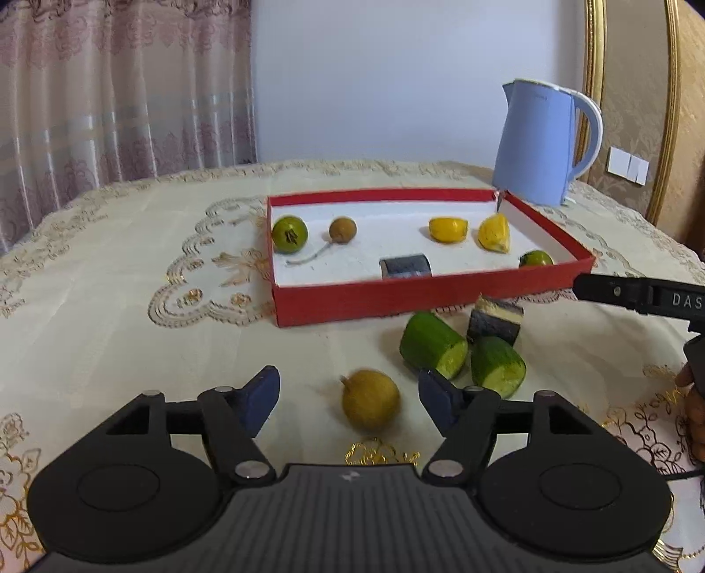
So how far away from us is the spot at (265, 246) in this picture, in centimetres? Answer in a sentence. -> The distance between the lens and the spot at (265, 246) is 32.6 cm.
Give me the range from the camera to the spot at (395, 125). In centimetres, please. Answer in a sentence. -> The spot at (395, 125) has a depth from the camera of 113.7 cm.
please estimate depth for the spot at (276, 430)
In centimetres, please. Answer in a sentence. -> From the lens, the spot at (276, 430) is about 15.8 cm away.
Out of the spot at (365, 139) and the spot at (492, 196), which is closer in? Answer in a sentence. -> Comparing the spot at (365, 139) with the spot at (492, 196), the nearer to the camera is the spot at (492, 196).
I want to know how far the spot at (119, 222) is from the camera. In centimetres, please. Answer in a sentence. -> From where the picture was taken, the spot at (119, 222) is about 38.7 cm away.
Checking: how far is the spot at (196, 437) from my camera right now, in centimetres? Answer in a sentence. -> As far as I can tell, the spot at (196, 437) is 14.2 cm from the camera.
Any idea how far the spot at (265, 246) is from the spot at (119, 222), in centimetres? Answer in a sentence. -> The 3D distance between the spot at (265, 246) and the spot at (119, 222) comes to 26.2 cm.
